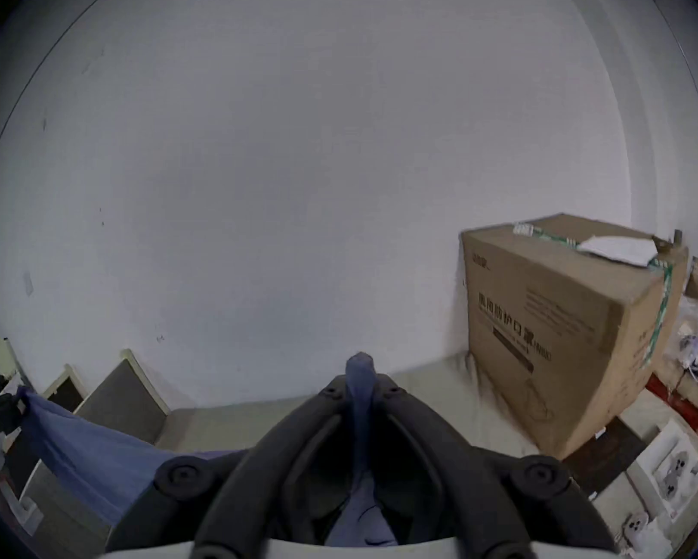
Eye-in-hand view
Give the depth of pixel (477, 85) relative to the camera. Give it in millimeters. Around 563 millimeters.
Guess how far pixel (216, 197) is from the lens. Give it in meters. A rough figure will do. Roughly 0.68 meters from the viewpoint.
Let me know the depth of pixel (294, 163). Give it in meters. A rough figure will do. 0.66 meters or so.
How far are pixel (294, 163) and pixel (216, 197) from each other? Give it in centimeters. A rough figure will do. Just about 27 centimeters.
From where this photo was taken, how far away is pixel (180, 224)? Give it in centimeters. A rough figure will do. About 70 centimeters from the camera.
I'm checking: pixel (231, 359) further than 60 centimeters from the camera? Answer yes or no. yes
